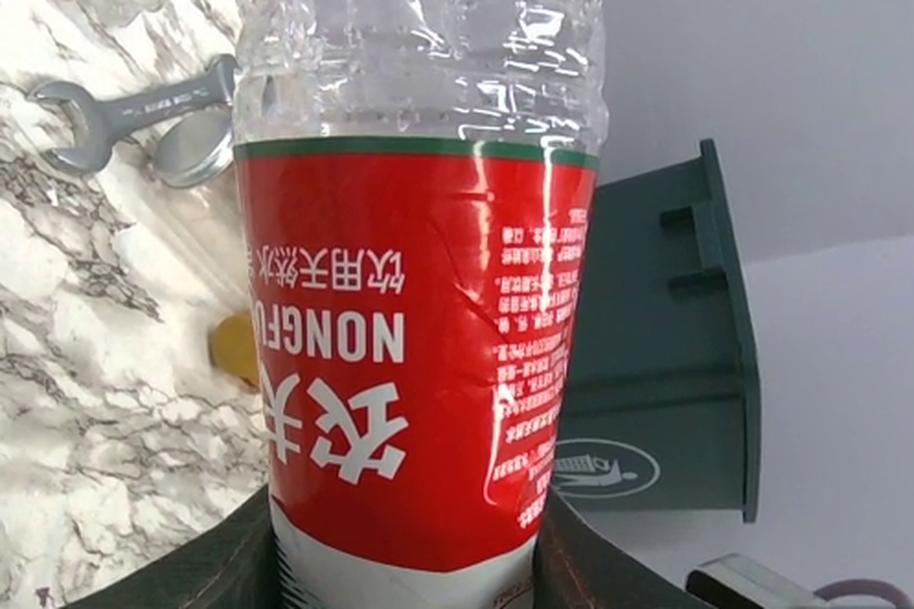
Report fingertip-to-wrench range. [m] 0.347 m
